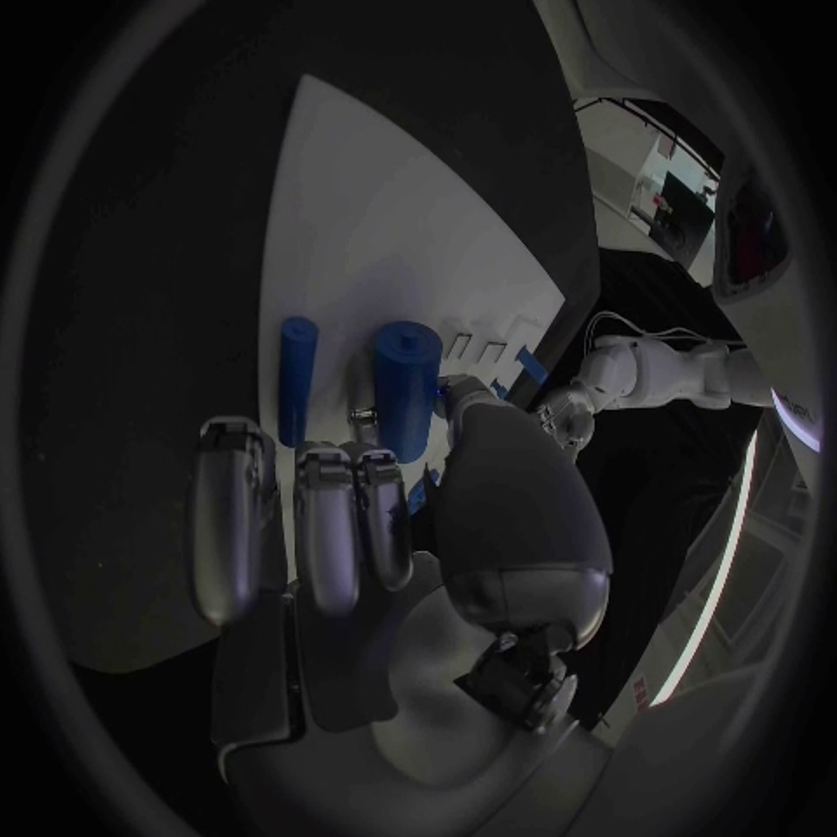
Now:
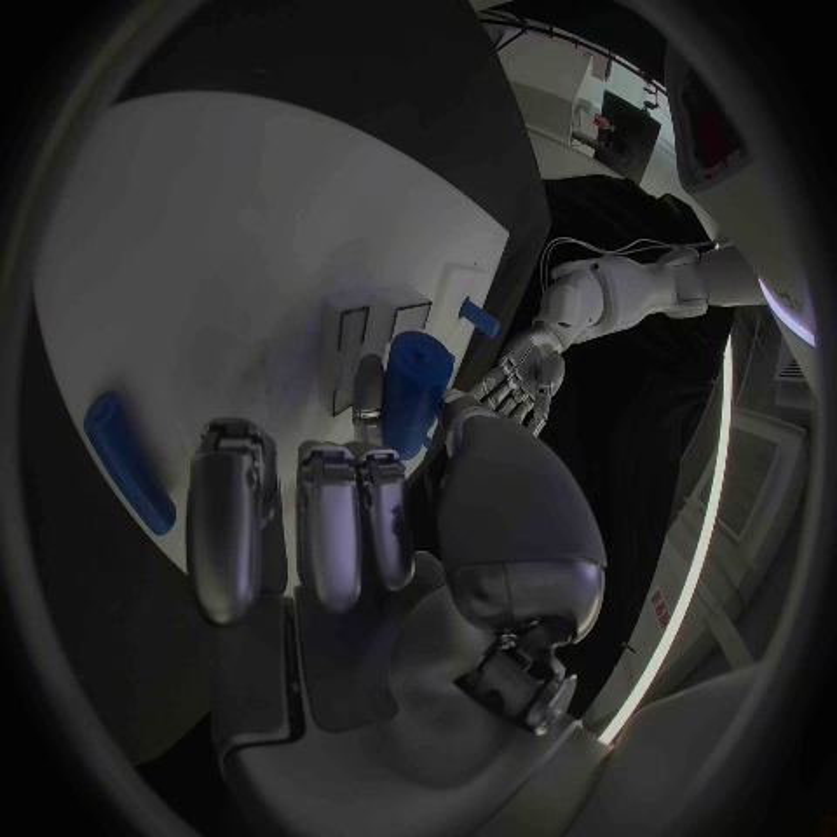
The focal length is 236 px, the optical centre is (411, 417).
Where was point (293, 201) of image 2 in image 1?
[455, 248]
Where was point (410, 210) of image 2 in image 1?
[509, 272]
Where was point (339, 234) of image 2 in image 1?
[469, 278]
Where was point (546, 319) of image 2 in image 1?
[584, 382]
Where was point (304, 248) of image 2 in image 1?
[449, 280]
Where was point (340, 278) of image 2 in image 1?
[459, 307]
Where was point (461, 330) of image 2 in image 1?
[515, 370]
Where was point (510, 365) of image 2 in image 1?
[546, 413]
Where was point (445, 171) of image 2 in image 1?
[535, 247]
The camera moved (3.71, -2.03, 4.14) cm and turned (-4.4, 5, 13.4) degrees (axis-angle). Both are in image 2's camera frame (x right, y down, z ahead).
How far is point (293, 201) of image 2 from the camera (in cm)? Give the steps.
Match in image 1: (455, 248)
Lens distortion: too large to triangulate
Depth ~ 6.4 cm
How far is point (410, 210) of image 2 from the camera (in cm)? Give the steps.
Match in image 1: (509, 272)
Lens distortion: too large to triangulate
Depth ~ 11.3 cm
